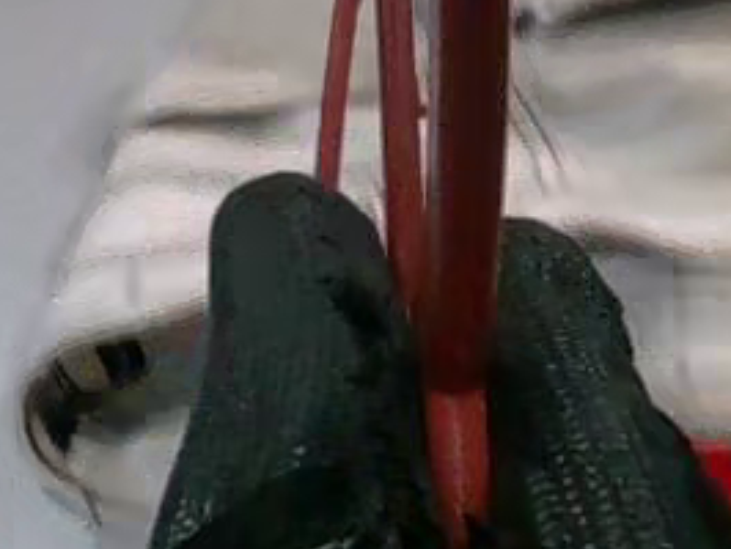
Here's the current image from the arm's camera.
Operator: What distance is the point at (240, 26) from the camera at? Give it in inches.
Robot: 14.2 in
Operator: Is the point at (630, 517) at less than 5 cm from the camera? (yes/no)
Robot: No
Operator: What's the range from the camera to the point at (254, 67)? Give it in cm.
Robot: 34.3 cm
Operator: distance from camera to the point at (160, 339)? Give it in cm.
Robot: 23.8 cm
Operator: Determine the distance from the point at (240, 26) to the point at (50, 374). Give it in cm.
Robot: 16.7 cm
